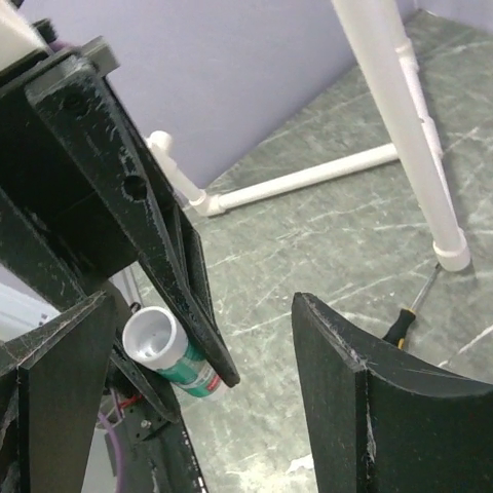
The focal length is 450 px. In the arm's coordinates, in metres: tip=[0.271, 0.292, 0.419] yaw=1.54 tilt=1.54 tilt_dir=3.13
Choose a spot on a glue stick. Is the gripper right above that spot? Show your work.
Glue stick: at (157, 346)
Where the gripper would land: (433, 491)
Gap right in the picture ≈ -0.026 m
Gap up in the picture ≈ -0.007 m (measured in the arm's xy plane; from this camera angle, the point appears above the landing spot)
Picture right, in the arm's axes = (cos(yaw), sin(yaw)) = (cos(1.54), sin(1.54)) = (0.031, 1.000)
Picture up, in the arm's axes = (-sin(yaw), cos(yaw)) = (-1.000, 0.031)
Move = gap right × picture right + gap up × picture up = -0.026 × (0.031, 1.000) + (-0.007) × (-1.000, 0.031) = (0.006, -0.026) m
Target = tip + move = (0.271, 0.292) + (0.006, -0.026) = (0.277, 0.266) m
Distance to move = √(0.006² + (-0.026)²) = 0.027 m
Lined up (within 0.02 m)? 0.027 ≥ 0.02, so no
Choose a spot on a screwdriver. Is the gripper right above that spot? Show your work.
Screwdriver: at (400, 333)
Where the gripper would land: (433, 491)
Gap right in the picture ≈ 0.010 m (measured in the arm's xy plane; from this camera angle, the point appears left of the landing spot)
Gap up in the picture ≈ 0.155 m
Picture right, in the arm's axes = (cos(yaw), sin(yaw)) = (cos(1.54), sin(1.54)) = (0.031, 1.000)
Picture up, in the arm's axes = (-sin(yaw), cos(yaw)) = (-1.000, 0.031)
Move = gap right × picture right + gap up × picture up = 0.010 × (0.031, 1.000) + 0.155 × (-1.000, 0.031) = (-0.155, 0.015) m
Target = tip + move = (0.271, 0.292) + (-0.155, 0.015) = (0.116, 0.307) m
Distance to move = √((-0.155)² + 0.015²) = 0.156 m
Lined up (within 0.02 m)? 0.156 ≥ 0.02, so no
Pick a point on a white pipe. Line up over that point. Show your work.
White pipe: at (375, 61)
Where the gripper would land: (433, 491)
Gap right in the picture ≈ 0.078 m (measured in the arm's xy plane; from this camera angle, the point appears left of the landing spot)
Gap up in the picture ≈ 0.215 m
Picture right, in the arm's axes = (cos(yaw), sin(yaw)) = (cos(1.54), sin(1.54)) = (0.031, 1.000)
Picture up, in the arm's axes = (-sin(yaw), cos(yaw)) = (-1.000, 0.031)
Move = gap right × picture right + gap up × picture up = 0.078 × (0.031, 1.000) + 0.215 × (-1.000, 0.031) = (-0.213, 0.085) m
Target = tip + move = (0.271, 0.292) + (-0.213, 0.085) = (0.058, 0.377) m
Distance to move = √((-0.213)² + 0.085²) = 0.229 m
Lined up to begin with (within 0.02 m)? 0.229 ≥ 0.02, so no
